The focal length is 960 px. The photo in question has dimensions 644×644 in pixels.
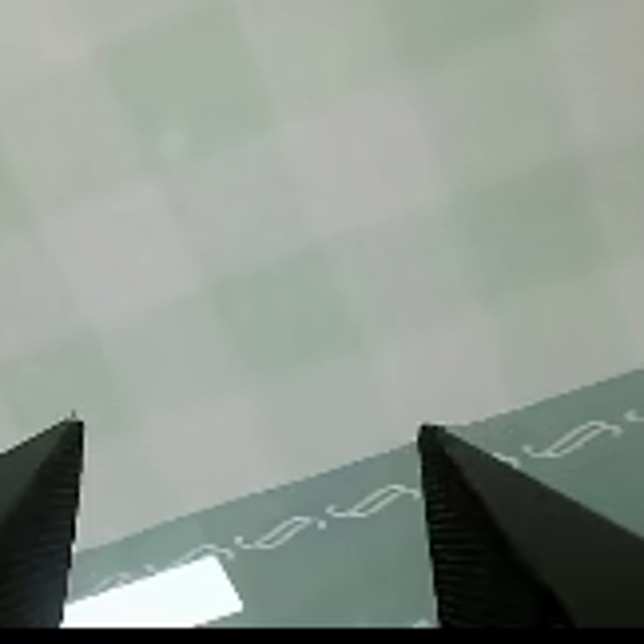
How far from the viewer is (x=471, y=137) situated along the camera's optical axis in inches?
11.11

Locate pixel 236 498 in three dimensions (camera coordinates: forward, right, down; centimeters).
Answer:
(33.4, -3.0, 6.2)

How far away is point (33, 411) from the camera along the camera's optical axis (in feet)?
1.037

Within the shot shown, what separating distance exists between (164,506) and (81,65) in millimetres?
154

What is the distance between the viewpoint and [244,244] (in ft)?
0.964

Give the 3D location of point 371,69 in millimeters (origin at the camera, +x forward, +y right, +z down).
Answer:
(272, 14, -72)

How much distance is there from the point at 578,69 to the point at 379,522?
0.165 meters

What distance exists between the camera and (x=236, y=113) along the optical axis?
0.906 feet

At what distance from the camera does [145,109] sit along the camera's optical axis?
27.4cm

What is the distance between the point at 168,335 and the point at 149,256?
28 mm

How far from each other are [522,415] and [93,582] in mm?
166

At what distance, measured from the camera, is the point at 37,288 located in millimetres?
297

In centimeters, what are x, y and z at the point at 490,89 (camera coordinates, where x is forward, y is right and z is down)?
(27.6, 4.8, -6.7)

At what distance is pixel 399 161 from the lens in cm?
28.5

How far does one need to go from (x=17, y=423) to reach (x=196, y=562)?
8.3 cm

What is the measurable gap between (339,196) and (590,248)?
7.9 cm

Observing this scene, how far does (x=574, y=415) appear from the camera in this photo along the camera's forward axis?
0.324 meters

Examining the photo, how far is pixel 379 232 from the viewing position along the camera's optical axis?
29.4 centimetres
